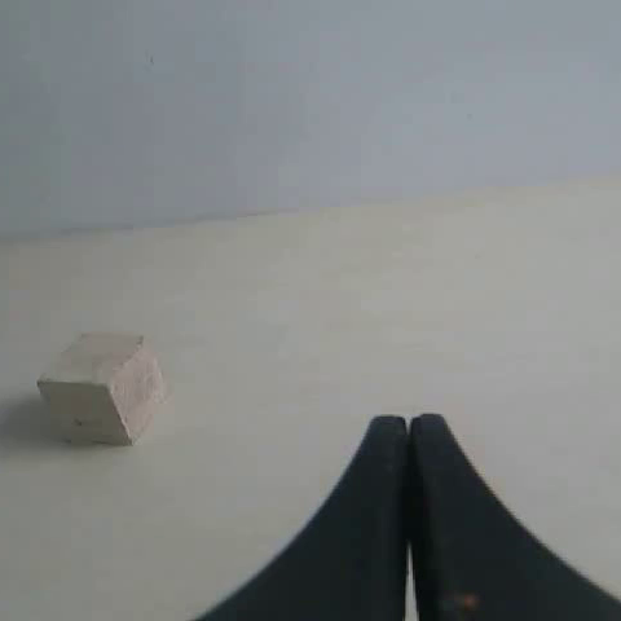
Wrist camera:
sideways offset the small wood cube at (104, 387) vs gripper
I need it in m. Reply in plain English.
The side offset from the fingertips to the small wood cube at (104, 387) works out to 0.176 meters left.

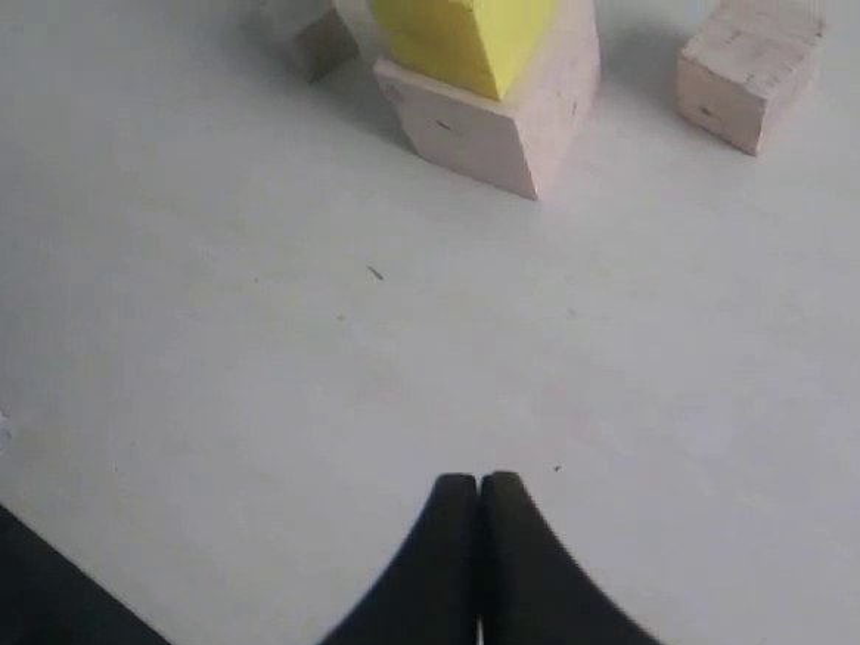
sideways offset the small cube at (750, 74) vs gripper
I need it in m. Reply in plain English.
The side offset from the fingertips to the small cube at (750, 74) works out to 0.131 meters right.

